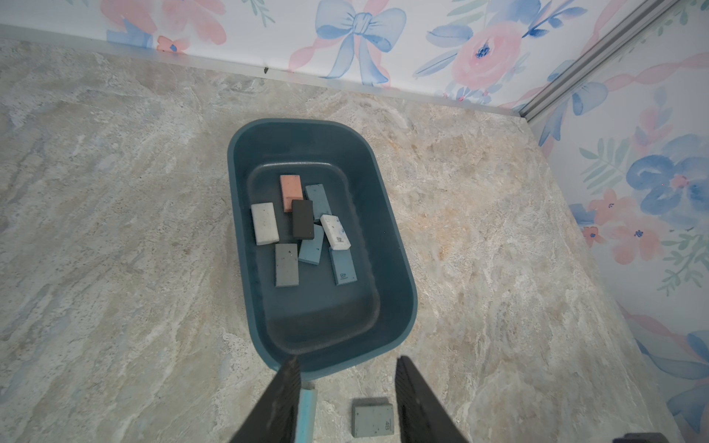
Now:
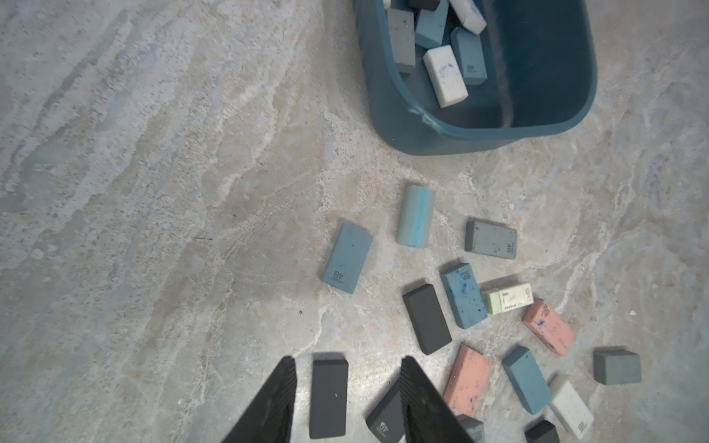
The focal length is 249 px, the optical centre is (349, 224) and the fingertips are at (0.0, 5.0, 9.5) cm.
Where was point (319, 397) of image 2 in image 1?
out of view
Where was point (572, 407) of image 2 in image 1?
out of view
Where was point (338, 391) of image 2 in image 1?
out of view
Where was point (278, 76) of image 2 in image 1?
[183, 311]
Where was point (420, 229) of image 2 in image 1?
[304, 432]
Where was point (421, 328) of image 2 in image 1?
out of view
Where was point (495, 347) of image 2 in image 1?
out of view
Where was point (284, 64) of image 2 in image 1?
[190, 299]
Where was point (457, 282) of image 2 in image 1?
out of view
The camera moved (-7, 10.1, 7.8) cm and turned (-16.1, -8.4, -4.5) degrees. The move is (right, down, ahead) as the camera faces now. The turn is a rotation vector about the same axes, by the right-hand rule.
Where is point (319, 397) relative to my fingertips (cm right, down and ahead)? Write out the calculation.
Same point in image 1: out of view, so can't triangulate
Depth ≈ 16.9 cm
Right of the camera ≈ -2.0 cm
Down from the camera ≈ 11.0 cm
From the fingertips = (right, down, depth) - fingertips = (-2.0, 11.0, 16.9) - (0.0, 5.0, 9.5) = (-2.0, 6.0, 7.4) cm
Is that point where the fingertips would close? no
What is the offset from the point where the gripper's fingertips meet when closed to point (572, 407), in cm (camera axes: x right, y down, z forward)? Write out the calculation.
Same point in image 1: out of view, so can't triangulate
Depth ≈ 21.3 cm
Right of the camera ≈ 19.2 cm
Down from the camera ≈ 14.7 cm
From the fingertips = (right, down, depth) - fingertips = (19.2, 14.7, 21.3) - (0.0, 5.0, 9.5) = (19.2, 9.7, 11.8) cm
Is that point where the fingertips would close? no
